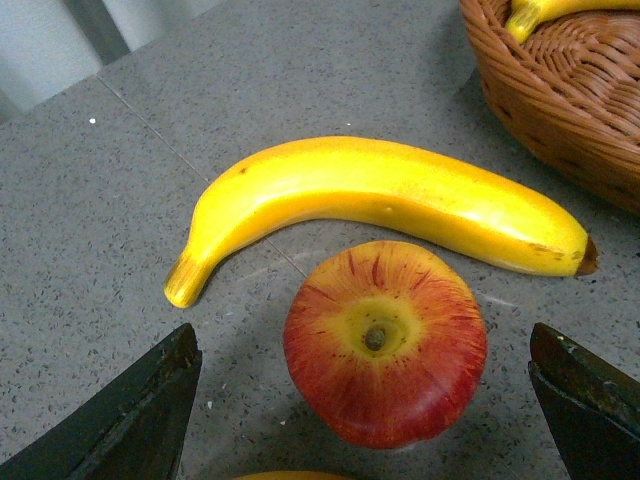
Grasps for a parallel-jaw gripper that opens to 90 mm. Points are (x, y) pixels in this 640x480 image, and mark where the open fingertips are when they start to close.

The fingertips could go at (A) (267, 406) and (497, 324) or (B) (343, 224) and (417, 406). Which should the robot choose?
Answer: A

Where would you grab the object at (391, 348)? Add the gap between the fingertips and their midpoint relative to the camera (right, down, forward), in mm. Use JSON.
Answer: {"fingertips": [[266, 334], [501, 374]], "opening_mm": 86, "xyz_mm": [22, 40, 147]}

